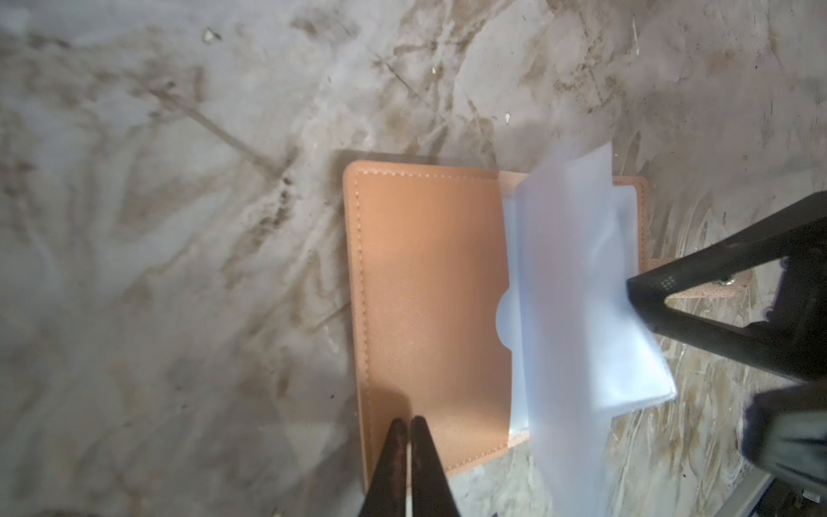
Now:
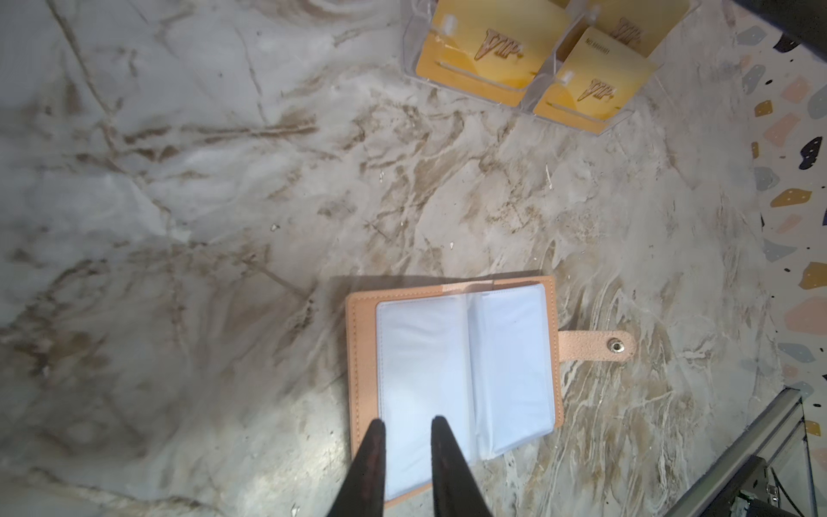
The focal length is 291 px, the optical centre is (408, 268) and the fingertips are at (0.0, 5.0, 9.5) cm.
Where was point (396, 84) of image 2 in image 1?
out of view
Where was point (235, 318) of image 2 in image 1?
[144, 197]
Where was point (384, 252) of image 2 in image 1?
[407, 114]
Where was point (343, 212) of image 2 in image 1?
[336, 31]
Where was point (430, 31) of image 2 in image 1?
out of view
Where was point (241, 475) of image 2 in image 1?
[178, 469]
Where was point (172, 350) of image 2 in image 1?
[12, 246]
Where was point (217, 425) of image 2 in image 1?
[124, 386]
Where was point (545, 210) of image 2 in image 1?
[630, 86]
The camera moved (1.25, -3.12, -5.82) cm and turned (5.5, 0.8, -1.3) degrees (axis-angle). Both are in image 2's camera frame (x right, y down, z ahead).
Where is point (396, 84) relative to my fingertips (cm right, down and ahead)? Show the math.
In image 1: out of view, so can't triangulate
Depth by eye ≈ 16.9 cm
Right of the camera ≈ -0.7 cm
Down from the camera ≈ -10.1 cm
From the fingertips = (right, down, depth) - fingertips = (-0.7, -10.1, 16.9) - (0.0, 5.0, 9.5) = (-0.7, -15.1, 7.4) cm
Is that point where the fingertips would close? no
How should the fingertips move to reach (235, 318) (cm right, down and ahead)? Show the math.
In image 1: (144, 197)
Lens distortion: small
With the camera's turn undone = (144, 197) rotated by (-5.5, -0.8, 1.3) degrees = (143, 219)
Disparity in y = 219 - 318 = -99 px
Pixels from centre = 219 - 268 = -49 px
Depth = (focal length * move down - pixels from centre * move ahead) / disparity = (291 * (-3.12) - (-49) * (-5.82)) / (-99) = (-907.92 - 285.18) / (-99) = -1193.1 / (-99) = 12.1 cm
Right of the camera ≈ -7.2 cm
Down from the camera ≈ 1.9 cm
From the fingertips = (right, down, depth) - fingertips = (-7.2, 1.9, 12.1) - (0.0, 5.0, 9.5) = (-7.2, -3.1, 2.6) cm
Is that point where the fingertips would close? no
